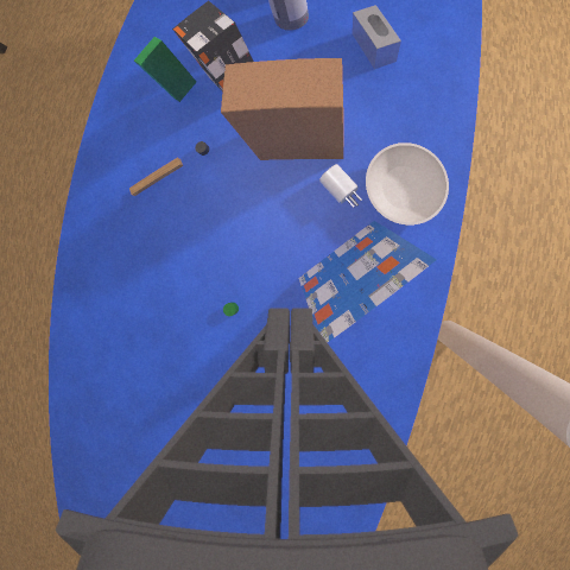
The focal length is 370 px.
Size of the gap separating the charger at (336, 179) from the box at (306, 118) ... 0.5 inches
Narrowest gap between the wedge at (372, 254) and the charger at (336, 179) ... 1.1 inches
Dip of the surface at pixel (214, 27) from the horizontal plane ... 1°
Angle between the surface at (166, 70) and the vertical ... 0°
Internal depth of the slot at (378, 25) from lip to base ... 1.0 inches
